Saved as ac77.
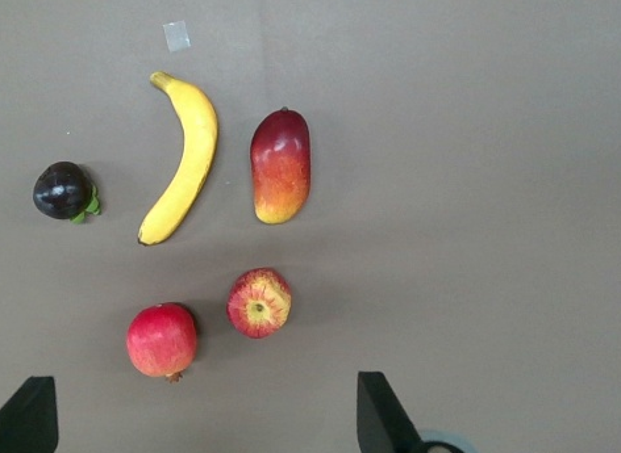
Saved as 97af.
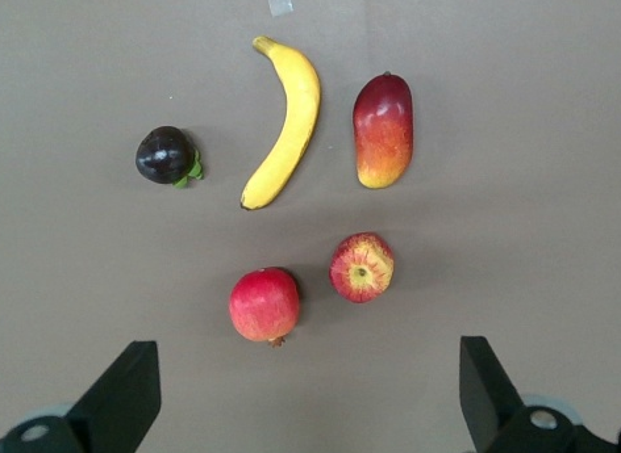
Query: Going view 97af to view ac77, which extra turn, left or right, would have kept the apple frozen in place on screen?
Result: Left
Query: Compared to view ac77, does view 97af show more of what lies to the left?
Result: Yes
